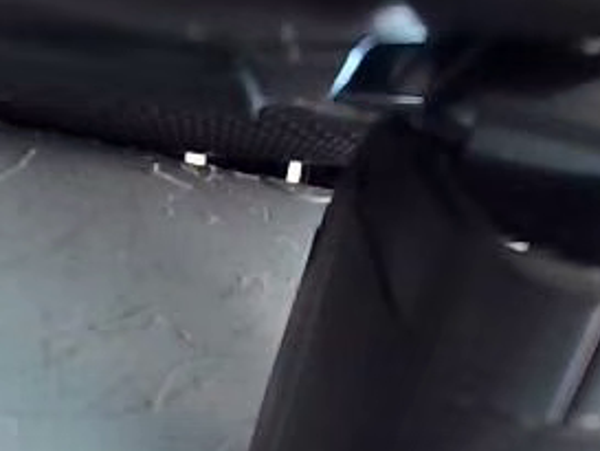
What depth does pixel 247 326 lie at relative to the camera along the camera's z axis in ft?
0.276

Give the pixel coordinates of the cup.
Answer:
[7,408]

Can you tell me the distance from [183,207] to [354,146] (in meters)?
0.028

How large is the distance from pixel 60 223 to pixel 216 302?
0.071ft

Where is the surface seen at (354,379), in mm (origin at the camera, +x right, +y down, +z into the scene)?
(5, 14, 58)

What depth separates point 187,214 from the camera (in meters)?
0.087

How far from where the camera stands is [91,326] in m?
0.081

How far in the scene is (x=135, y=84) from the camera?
0.065 metres

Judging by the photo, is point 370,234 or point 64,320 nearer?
point 370,234

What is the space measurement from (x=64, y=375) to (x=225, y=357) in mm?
20

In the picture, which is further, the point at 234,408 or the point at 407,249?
the point at 234,408

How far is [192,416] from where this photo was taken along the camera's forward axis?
8.1 centimetres

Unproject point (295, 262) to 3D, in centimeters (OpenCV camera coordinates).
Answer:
(-0.1, 0.5, 8.7)

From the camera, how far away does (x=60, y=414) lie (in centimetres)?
7.9

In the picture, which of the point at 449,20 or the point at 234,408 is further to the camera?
the point at 234,408

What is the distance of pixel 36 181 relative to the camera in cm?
8.2

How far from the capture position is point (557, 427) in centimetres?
5.3
